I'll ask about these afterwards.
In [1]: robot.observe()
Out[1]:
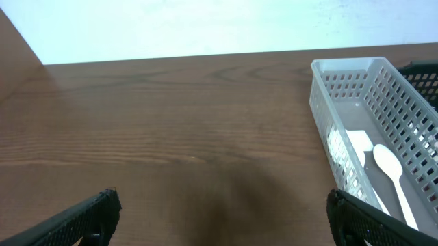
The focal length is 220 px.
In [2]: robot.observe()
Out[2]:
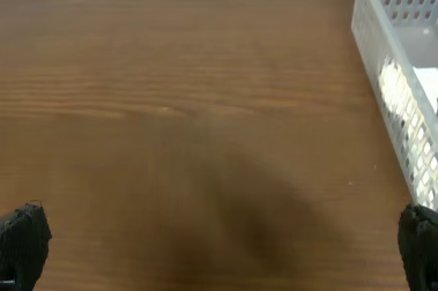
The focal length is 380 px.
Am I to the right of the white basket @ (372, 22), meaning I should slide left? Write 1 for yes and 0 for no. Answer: 0
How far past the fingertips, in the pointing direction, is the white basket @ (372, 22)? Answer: About 11.6 inches.
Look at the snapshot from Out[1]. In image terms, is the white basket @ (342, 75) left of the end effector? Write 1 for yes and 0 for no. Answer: 0
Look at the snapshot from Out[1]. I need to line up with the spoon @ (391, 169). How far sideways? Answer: Right 9.8 inches.
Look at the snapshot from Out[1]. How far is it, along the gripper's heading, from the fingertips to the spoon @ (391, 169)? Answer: About 7.4 inches.
